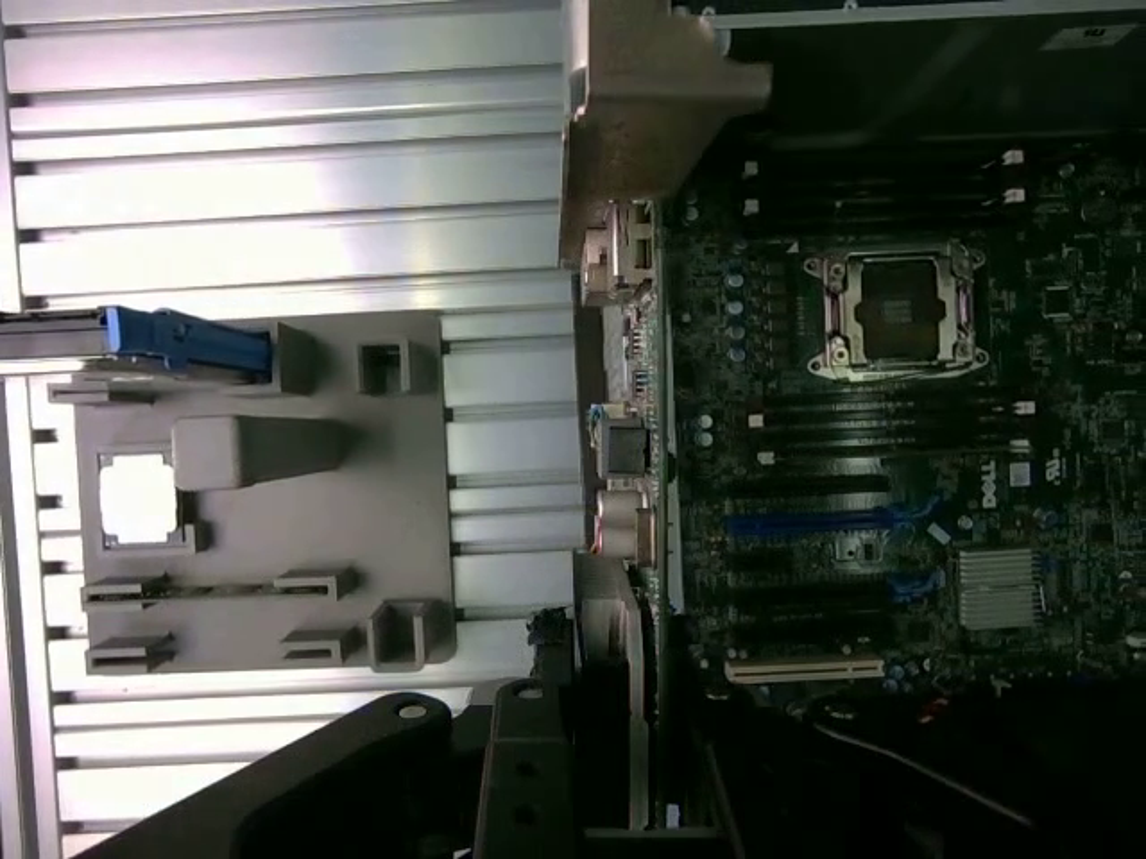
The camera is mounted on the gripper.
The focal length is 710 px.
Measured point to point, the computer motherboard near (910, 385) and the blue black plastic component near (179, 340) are 36.6 centimeters apart.
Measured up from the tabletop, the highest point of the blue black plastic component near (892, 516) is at 1.6 centimeters.
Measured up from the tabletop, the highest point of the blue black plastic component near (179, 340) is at 16.5 centimeters.
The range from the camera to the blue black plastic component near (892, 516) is 39.4 centimeters.
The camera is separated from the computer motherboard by 39.2 centimeters.
